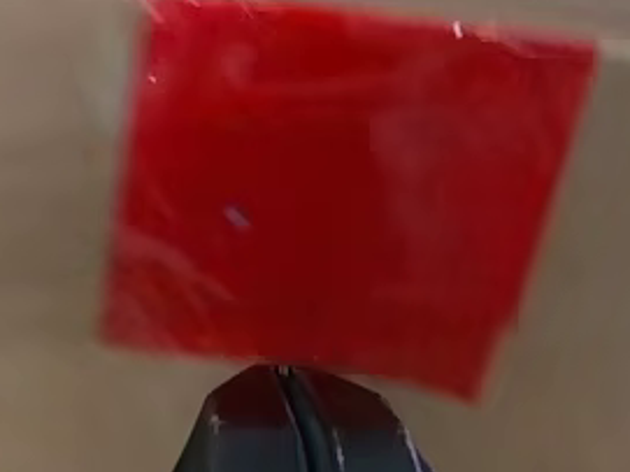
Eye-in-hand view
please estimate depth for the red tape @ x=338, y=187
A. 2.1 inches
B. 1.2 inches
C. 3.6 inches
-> C
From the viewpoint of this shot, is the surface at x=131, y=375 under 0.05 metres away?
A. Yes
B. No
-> B
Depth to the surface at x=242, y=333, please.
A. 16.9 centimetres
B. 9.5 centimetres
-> B
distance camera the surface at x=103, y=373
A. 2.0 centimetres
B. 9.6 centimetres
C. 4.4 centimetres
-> B
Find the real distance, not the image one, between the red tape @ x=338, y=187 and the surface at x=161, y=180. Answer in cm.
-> 1.7 centimetres.
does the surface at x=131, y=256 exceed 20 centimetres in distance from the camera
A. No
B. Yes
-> A
